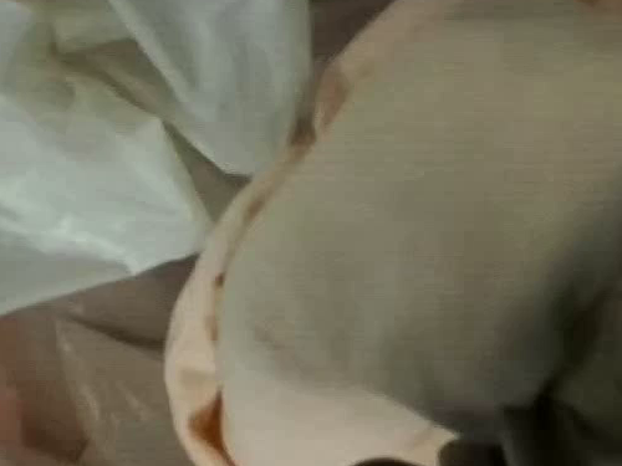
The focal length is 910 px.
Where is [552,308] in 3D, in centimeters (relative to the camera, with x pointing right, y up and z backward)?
(3.3, -1.0, -12.3)

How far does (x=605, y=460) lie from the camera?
120mm

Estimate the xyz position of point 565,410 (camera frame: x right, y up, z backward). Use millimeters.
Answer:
(35, -25, -123)

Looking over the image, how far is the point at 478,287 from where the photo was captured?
0.126 meters

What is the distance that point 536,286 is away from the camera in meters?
0.123

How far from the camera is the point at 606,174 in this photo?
11.7 cm

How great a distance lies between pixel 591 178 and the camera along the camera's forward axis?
0.118 metres

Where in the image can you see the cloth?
(444, 218)

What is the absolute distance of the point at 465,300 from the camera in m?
0.128

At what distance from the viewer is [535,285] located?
123 millimetres

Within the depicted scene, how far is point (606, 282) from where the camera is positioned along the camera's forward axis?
0.406 feet
